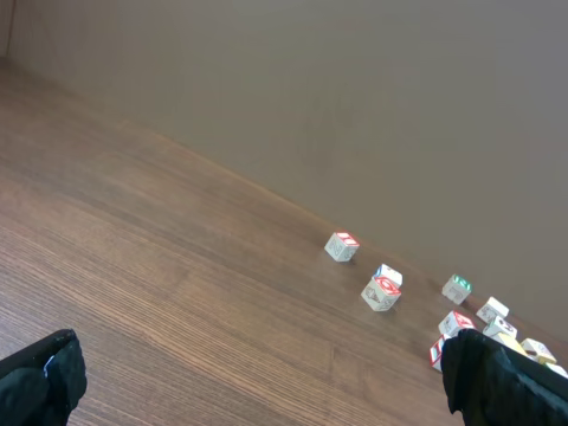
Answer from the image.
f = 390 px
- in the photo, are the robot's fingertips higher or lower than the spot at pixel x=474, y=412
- higher
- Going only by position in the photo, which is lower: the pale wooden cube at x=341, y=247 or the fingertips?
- the fingertips
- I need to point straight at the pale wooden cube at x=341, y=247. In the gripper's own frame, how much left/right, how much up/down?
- right: 9.9 centimetres, down: 20.2 centimetres
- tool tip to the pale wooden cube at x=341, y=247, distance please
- approx 44.5 centimetres
